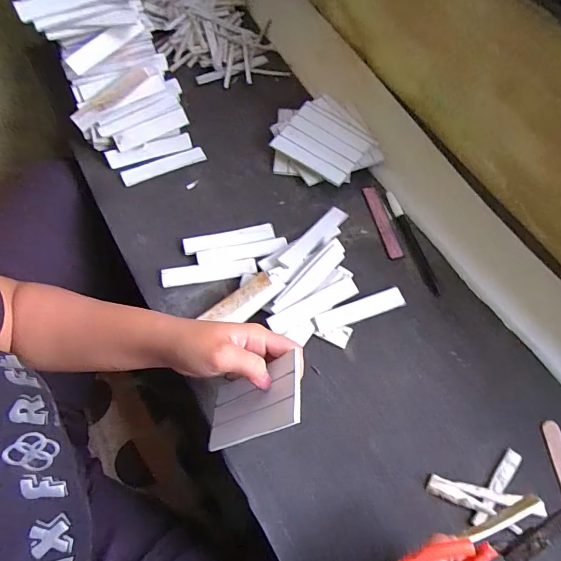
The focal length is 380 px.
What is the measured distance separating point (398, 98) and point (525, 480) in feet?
1.694

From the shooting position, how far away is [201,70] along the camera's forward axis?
0.569m

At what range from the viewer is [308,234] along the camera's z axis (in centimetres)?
46.1

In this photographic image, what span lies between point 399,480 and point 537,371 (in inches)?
7.66

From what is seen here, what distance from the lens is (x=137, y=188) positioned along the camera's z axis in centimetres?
49.1

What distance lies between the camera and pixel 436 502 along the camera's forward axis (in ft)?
1.195

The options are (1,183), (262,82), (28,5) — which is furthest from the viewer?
(1,183)

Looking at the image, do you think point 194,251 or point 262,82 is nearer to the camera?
point 194,251

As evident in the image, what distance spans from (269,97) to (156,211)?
0.242m

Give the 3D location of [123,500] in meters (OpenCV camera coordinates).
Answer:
(-0.196, 0.274, 0.479)

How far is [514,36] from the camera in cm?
40.7

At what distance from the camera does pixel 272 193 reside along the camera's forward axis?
49.5 centimetres

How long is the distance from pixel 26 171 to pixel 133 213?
0.422m

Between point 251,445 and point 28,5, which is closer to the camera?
point 251,445

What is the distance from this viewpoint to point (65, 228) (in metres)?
0.828

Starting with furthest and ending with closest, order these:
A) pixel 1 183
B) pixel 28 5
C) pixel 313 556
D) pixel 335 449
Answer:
pixel 1 183 > pixel 28 5 > pixel 335 449 > pixel 313 556

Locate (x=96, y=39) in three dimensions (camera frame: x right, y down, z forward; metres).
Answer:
(-0.218, -0.286, 0.457)

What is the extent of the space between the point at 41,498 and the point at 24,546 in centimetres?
3.2

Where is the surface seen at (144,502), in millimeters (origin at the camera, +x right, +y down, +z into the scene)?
(-175, 286, 497)

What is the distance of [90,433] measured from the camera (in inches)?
20.87

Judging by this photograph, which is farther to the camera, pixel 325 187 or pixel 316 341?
pixel 325 187

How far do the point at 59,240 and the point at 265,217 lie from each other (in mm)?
583

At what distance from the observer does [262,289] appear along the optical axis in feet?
1.377
